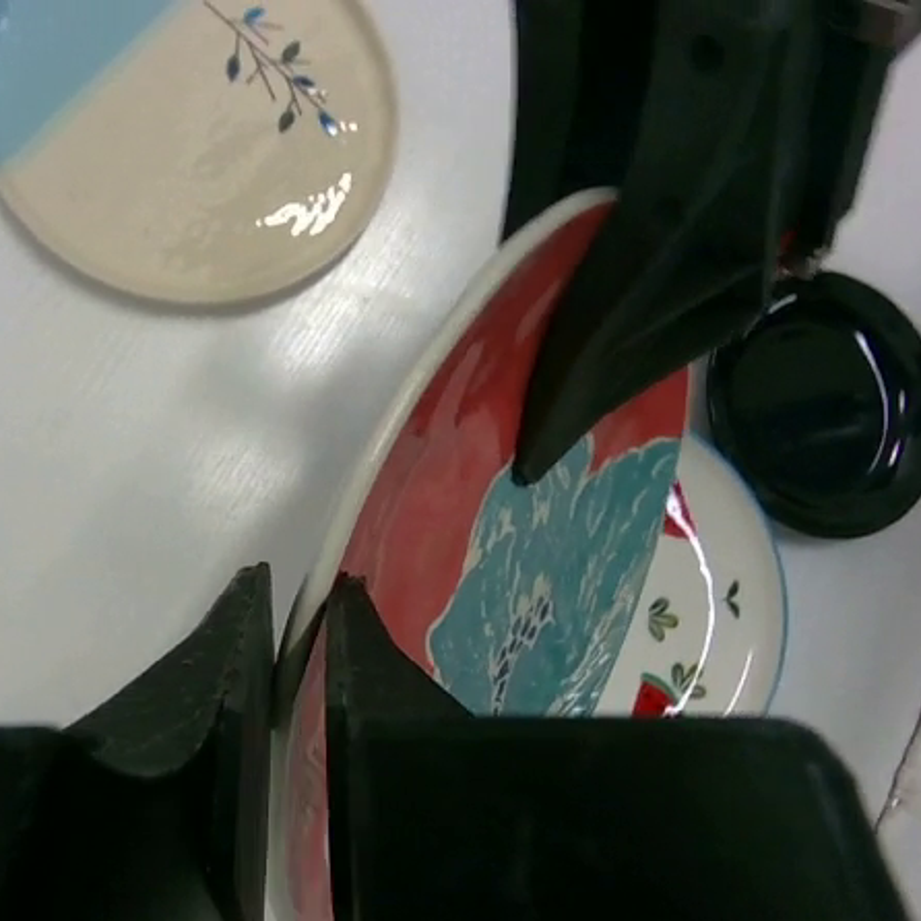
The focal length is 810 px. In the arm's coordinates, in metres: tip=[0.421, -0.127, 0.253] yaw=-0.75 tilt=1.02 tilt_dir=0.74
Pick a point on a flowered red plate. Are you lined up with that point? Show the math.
Flowered red plate: pixel (506, 587)
Spot straight below the gripper: (305, 597)
Gap right in the picture ≈ 0.061 m
Gap up in the picture ≈ 0.004 m
Picture right, in the arm's axes = (cos(yaw), sin(yaw)) = (cos(-0.75), sin(-0.75)) = (0.732, -0.682)
Picture up, in the arm's axes = (-sin(yaw), cos(yaw)) = (0.682, 0.732)
Move = gap right * picture right + gap up * picture up = 0.061 * (0.732, -0.682) + 0.004 * (0.682, 0.732) = (0.047, -0.039) m
New position = tip + move = (0.421, -0.127) + (0.047, -0.039) = (0.468, -0.166) m
Length of the move = sqrt(0.047^2 + (-0.039)^2) = 0.061 m
Lined up (within 0.02 m)? 0.061 >= 0.02, so no
